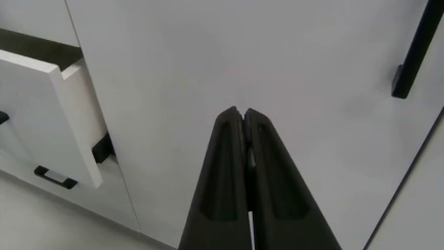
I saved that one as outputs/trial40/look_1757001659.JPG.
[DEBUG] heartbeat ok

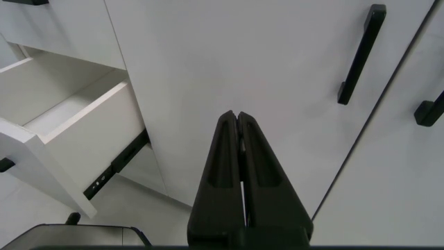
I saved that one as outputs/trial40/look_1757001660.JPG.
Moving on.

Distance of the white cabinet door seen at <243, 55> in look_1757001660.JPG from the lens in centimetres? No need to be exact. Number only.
29

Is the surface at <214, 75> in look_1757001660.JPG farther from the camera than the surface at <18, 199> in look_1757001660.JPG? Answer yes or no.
No.

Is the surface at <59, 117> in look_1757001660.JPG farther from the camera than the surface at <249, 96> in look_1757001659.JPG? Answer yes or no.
Yes.

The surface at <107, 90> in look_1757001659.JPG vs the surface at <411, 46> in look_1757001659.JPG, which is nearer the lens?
surface at <411, 46> in look_1757001659.JPG

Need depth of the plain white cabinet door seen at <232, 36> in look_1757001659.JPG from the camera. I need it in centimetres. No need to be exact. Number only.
30

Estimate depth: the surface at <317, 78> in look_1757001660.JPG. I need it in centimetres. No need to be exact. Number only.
27

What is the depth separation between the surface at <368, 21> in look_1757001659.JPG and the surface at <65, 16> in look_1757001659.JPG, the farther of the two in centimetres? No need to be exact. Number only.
13

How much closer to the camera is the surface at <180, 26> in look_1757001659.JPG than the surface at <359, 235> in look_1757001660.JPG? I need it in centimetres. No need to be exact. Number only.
12

